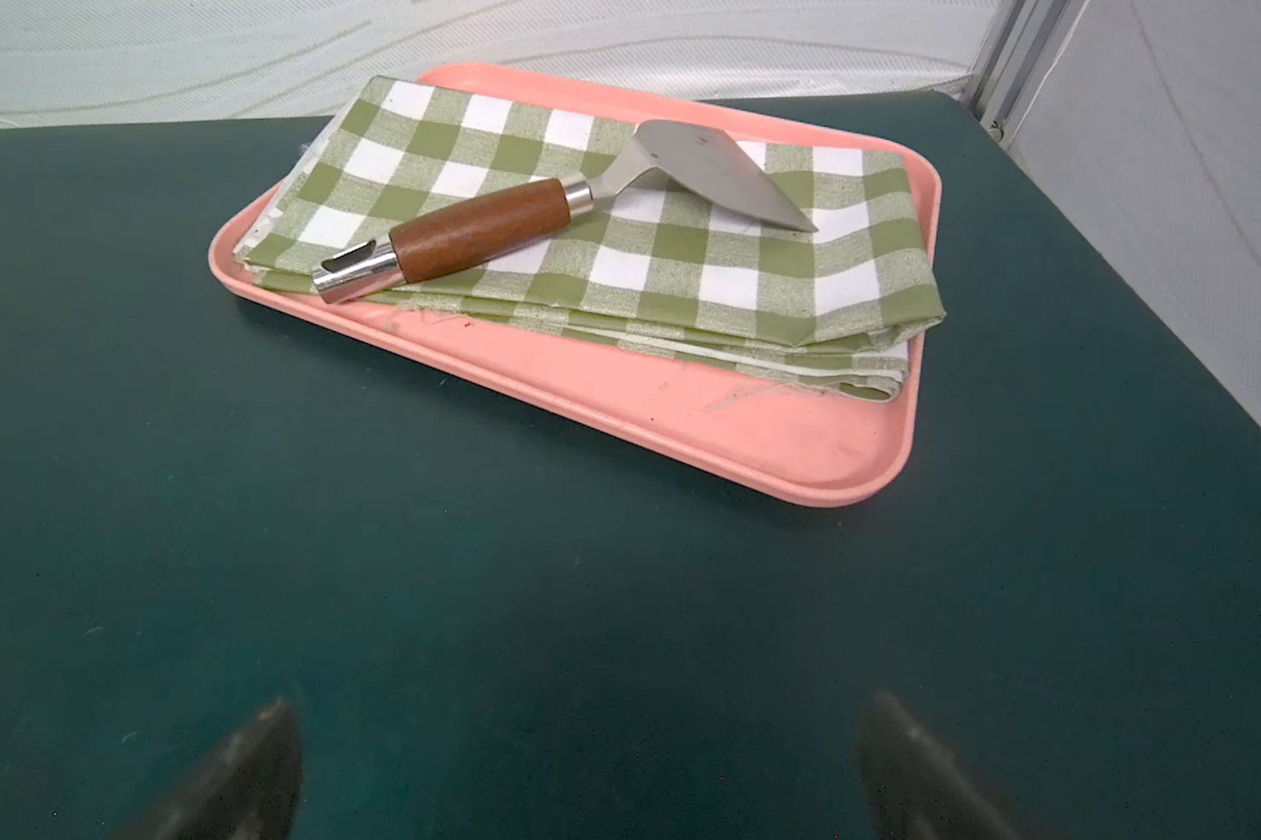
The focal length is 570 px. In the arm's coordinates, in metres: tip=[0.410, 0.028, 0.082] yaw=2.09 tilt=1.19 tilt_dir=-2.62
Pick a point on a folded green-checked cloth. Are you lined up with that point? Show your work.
Folded green-checked cloth: at (620, 264)
Where the gripper would land if lowered straight down: (592, 820)
Error right in the picture ≈ 0.017 m
Error up in the picture ≈ 0.203 m
Picture right, in the arm's axes = (cos(yaw), sin(yaw)) = (cos(2.09), sin(2.09)) = (-0.496, 0.868)
Picture up, in the arm's axes = (-sin(yaw), cos(yaw)) = (-0.868, -0.496)
Move = error right × picture right + error up × picture up = 0.017 × (-0.496, 0.868) + 0.203 × (-0.868, -0.496) = (-0.185, -0.086) m
Target = tip + move = (0.410, 0.028) + (-0.185, -0.086) = (0.225, -0.058) m
Distance to move = √((-0.185)² + (-0.086)²) = 0.204 m
Lined up (within 0.02 m)? 0.204 ≥ 0.02, so no
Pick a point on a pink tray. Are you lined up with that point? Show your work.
Pink tray: at (796, 442)
Where the gripper would land if lowered straight down: (592, 820)
Error right in the picture ≈ 0.077 m
Error up in the picture ≈ 0.108 m
Picture right, in the arm's axes = (cos(yaw), sin(yaw)) = (cos(2.09), sin(2.09)) = (-0.496, 0.868)
Picture up, in the arm's axes = (-sin(yaw), cos(yaw)) = (-0.868, -0.496)
Move = error right × picture right + error up × picture up = 0.077 × (-0.496, 0.868) + 0.108 × (-0.868, -0.496) = (-0.132, 0.013) m
Target = tip + move = (0.410, 0.028) + (-0.132, 0.013) = (0.278, 0.041) m
Distance to move = √((-0.132)² + 0.013²) = 0.133 m
Lined up (within 0.02 m)? 0.133 ≥ 0.02, so no
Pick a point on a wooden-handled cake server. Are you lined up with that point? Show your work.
Wooden-handled cake server: at (487, 232)
Where the gripper would land if lowered straight down: (592, 820)
Error right in the picture ≈ -0.044 m
Error up in the picture ≈ 0.205 m
Picture right, in the arm's axes = (cos(yaw), sin(yaw)) = (cos(2.09), sin(2.09)) = (-0.496, 0.868)
Picture up, in the arm's axes = (-sin(yaw), cos(yaw)) = (-0.868, -0.496)
Move = error right × picture right + error up × picture up = -0.044 × (-0.496, 0.868) + 0.205 × (-0.868, -0.496) = (-0.156, -0.140) m
Target = tip + move = (0.410, 0.028) + (-0.156, -0.140) = (0.254, -0.112) m
Distance to move = √((-0.156)² + (-0.140)²) = 0.210 m
Lined up (within 0.02 m)? 0.210 ≥ 0.02, so no
